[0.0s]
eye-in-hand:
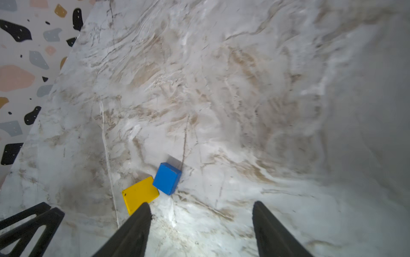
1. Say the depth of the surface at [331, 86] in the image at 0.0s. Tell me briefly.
About 17.0 centimeters from the camera.
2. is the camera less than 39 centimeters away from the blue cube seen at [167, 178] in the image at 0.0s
yes
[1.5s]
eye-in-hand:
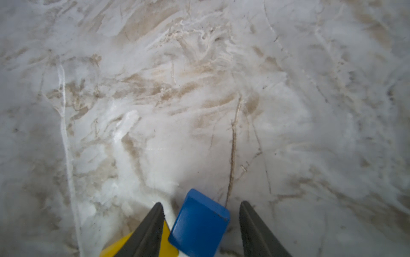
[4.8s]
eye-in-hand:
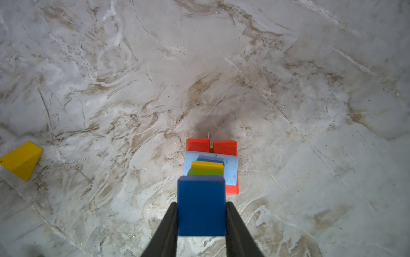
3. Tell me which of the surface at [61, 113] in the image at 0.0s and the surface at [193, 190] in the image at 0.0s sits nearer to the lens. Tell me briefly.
The surface at [193, 190] in the image at 0.0s is the nearer one.
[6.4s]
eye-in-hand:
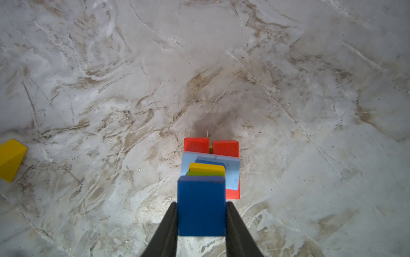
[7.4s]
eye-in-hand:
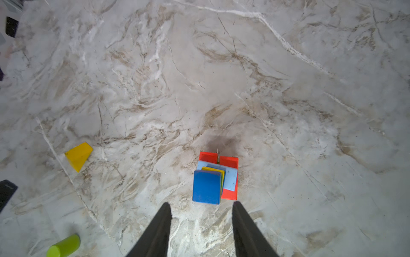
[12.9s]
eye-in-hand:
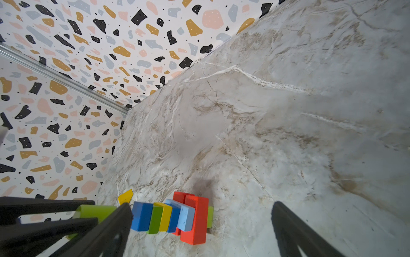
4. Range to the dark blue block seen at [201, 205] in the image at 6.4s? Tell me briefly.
Approximately 8.7 centimeters.
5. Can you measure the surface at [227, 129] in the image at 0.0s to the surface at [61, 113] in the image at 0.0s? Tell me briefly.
Roughly 34.0 centimeters.
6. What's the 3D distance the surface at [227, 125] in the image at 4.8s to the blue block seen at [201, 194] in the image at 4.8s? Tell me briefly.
I'd say 14.5 centimeters.
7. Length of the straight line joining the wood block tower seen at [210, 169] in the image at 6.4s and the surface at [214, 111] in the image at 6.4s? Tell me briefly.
About 10.2 centimeters.
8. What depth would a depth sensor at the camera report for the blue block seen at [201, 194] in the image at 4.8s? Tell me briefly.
8.8 centimeters, roughly.
